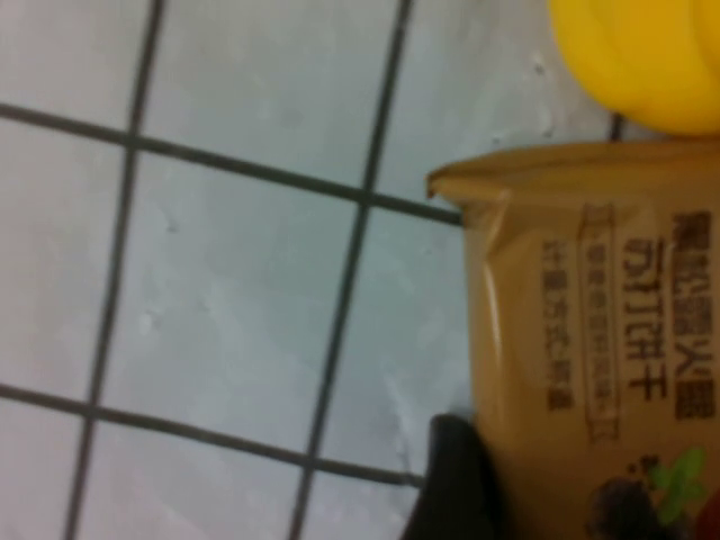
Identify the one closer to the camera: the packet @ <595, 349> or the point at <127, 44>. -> the packet @ <595, 349>
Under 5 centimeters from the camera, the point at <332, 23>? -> no
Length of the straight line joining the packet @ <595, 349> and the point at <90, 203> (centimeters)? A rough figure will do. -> 9 centimeters
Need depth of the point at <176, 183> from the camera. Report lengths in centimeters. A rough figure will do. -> 12 centimeters
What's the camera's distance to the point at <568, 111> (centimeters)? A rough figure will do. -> 12 centimeters
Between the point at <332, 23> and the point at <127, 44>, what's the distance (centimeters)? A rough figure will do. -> 3 centimeters
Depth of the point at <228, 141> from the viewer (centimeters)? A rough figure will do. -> 12 centimeters
